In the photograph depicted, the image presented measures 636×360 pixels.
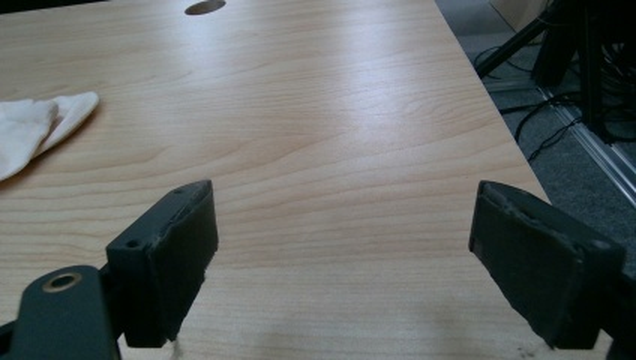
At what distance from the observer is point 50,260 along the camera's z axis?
15.5 cm

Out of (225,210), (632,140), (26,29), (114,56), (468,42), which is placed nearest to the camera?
(225,210)

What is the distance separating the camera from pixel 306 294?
0.416 ft

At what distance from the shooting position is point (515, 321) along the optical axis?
11.1cm

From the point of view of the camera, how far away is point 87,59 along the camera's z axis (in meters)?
0.324

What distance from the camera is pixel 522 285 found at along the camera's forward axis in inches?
2.86

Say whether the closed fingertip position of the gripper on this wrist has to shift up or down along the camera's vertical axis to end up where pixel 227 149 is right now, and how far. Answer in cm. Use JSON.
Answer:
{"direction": "up", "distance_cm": 2.5}

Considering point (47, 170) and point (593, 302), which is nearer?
point (593, 302)

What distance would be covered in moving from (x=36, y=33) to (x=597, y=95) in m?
1.368

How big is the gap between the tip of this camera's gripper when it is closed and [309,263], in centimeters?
3.9

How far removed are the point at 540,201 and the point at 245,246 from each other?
4.44 inches

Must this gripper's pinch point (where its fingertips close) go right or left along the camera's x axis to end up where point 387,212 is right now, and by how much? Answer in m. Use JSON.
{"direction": "right", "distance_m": 0.023}

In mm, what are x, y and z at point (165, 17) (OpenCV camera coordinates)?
(-179, -192, 382)

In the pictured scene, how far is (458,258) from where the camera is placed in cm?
12.9

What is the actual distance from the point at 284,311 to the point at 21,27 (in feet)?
1.775

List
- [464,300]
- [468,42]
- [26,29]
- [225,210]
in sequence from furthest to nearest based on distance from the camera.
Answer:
1. [468,42]
2. [26,29]
3. [225,210]
4. [464,300]

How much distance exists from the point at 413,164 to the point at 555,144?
116.6cm

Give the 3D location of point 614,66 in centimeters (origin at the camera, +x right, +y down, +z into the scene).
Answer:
(97.5, -37.1, 106.6)

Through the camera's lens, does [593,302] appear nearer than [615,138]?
Yes

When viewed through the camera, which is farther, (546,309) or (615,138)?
(615,138)

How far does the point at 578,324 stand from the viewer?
0.204 ft

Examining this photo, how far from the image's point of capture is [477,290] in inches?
4.71

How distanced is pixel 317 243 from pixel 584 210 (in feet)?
3.450

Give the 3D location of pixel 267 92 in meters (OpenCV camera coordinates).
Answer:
(-0.036, -0.063, 0.235)

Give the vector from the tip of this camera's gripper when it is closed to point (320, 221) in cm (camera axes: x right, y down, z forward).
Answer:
(-0.8, 1.3, 3.8)

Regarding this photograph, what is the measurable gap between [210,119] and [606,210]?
109.1 centimetres

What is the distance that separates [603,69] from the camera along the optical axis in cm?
106.8
